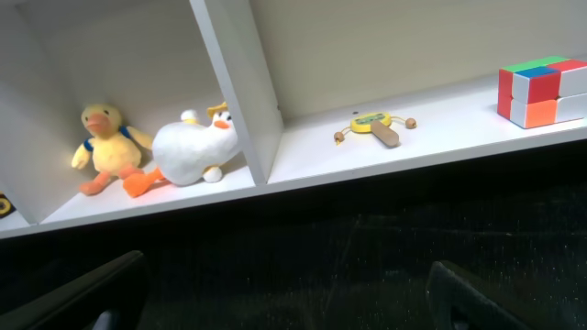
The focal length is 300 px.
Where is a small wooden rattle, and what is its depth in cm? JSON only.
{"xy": [374, 127], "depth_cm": 35.4}
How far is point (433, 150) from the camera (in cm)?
28.9
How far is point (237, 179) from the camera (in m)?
0.342
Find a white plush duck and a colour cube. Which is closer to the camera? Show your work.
White plush duck: pixel (189, 149), depth ≈ 33.8 cm
Colour cube: pixel (543, 90), depth ≈ 26.5 cm
Depths: 26.5 < 33.8
Answer: colour cube
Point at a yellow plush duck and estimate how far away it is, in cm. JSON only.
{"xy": [103, 146], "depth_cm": 42.6}
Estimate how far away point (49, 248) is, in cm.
51.5
